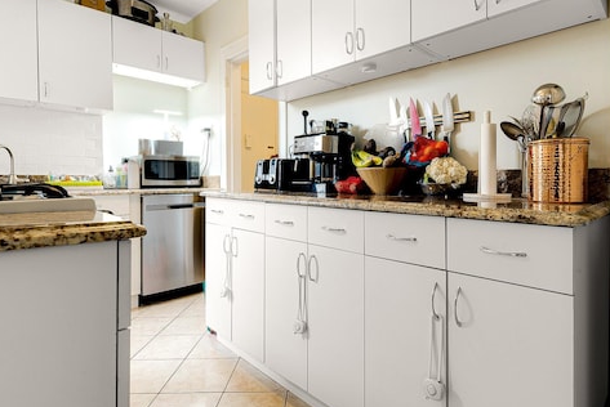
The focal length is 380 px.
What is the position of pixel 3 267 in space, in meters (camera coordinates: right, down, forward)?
(-0.51, 0.11, 0.70)

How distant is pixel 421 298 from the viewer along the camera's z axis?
124 centimetres

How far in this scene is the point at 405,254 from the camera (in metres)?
1.28

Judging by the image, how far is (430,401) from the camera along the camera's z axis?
4.03 feet

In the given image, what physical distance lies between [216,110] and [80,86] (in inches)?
44.3

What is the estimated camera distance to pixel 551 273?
93 centimetres

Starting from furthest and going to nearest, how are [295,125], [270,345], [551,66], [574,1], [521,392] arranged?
[295,125], [270,345], [551,66], [574,1], [521,392]

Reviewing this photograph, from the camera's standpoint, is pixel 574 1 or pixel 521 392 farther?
pixel 574 1

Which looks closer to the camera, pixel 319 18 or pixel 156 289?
pixel 319 18

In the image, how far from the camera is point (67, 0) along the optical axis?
10.5 ft

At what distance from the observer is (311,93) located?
258cm

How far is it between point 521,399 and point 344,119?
1797mm

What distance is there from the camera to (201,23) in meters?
4.00

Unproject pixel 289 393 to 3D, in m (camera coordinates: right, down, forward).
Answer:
(-0.07, 0.92, 1.92)

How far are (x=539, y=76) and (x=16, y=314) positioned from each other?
72.1 inches

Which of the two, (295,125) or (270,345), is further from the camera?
(295,125)

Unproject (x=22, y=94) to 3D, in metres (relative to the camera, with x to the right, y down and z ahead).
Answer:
(-2.12, -0.84, 3.01)

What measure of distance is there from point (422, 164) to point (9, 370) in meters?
1.61

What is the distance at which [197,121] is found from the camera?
4.11 meters

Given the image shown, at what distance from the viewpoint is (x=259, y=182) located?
8.20ft

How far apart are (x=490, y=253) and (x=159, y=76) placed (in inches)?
144

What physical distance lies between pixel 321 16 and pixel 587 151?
1.46 meters

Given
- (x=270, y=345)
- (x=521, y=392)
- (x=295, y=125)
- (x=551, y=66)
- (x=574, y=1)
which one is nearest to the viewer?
(x=521, y=392)
